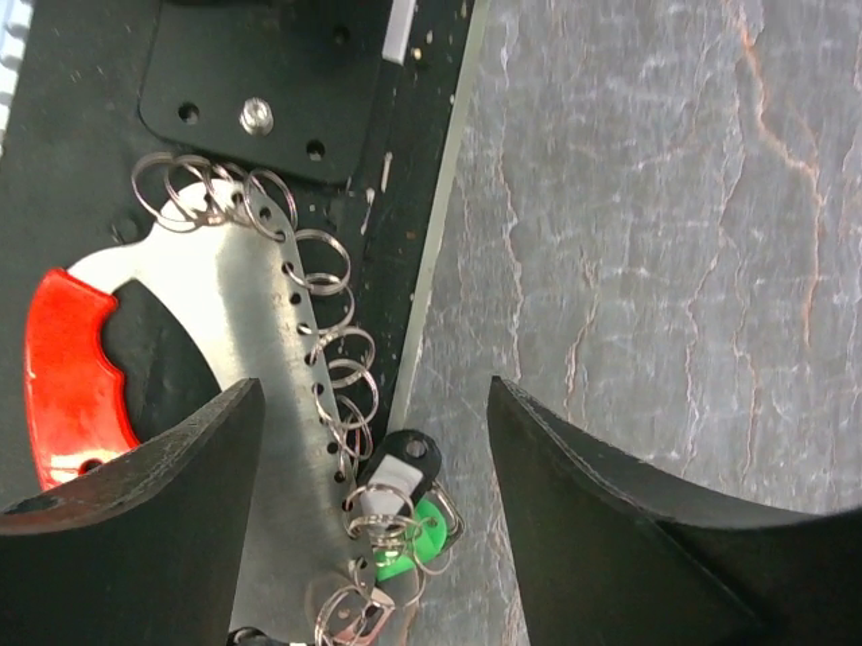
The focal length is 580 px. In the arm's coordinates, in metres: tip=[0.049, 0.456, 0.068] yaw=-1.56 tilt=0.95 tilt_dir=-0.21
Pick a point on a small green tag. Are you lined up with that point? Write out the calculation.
Small green tag: at (395, 564)
Where the gripper would land if lowered vertically: (336, 381)
Gap right in the picture ≈ 0.021 m
Gap up in the picture ≈ -0.063 m
Picture right, in the arm's axes = (cos(yaw), sin(yaw)) = (cos(-1.56), sin(-1.56)) = (0.011, -1.000)
Picture up, in the arm's axes = (-sin(yaw), cos(yaw)) = (1.000, 0.011)
Move = gap right × picture right + gap up × picture up = 0.021 × (0.011, -1.000) + (-0.063) × (1.000, 0.011) = (-0.063, -0.022) m
Goal = tip + move = (0.049, 0.456) + (-0.063, -0.022) = (-0.014, 0.434) m
Length of the move = √((-0.063)² + (-0.022)²) = 0.067 m
Lined up (within 0.02 m)? 0.067 ≥ 0.02, so no
